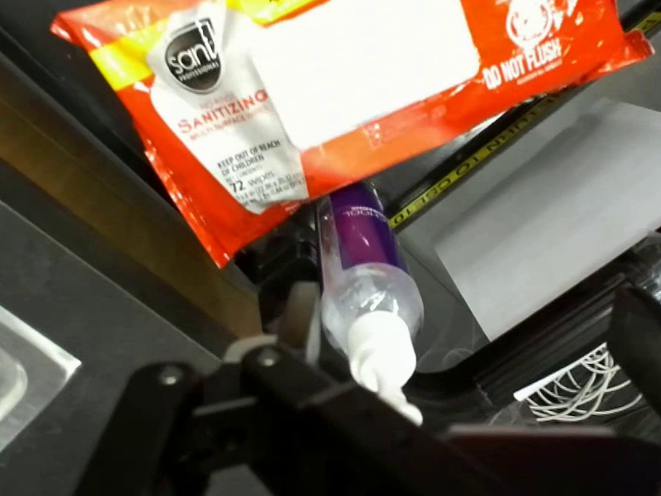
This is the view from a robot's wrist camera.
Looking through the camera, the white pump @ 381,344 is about 0.209 meters away.
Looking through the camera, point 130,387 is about 0.105 meters away.
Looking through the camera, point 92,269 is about 0.338 meters away.
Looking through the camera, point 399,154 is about 0.312 meters away.
